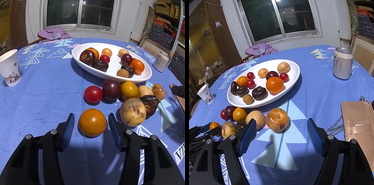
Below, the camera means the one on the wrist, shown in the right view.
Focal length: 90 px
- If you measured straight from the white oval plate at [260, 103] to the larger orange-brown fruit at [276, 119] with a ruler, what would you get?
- Just about 5.6 cm.
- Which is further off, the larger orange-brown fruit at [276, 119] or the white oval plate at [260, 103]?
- Looks like the white oval plate.
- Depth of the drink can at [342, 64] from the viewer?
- 18.7 cm.
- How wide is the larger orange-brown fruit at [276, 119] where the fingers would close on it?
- Approximately 4.2 cm.
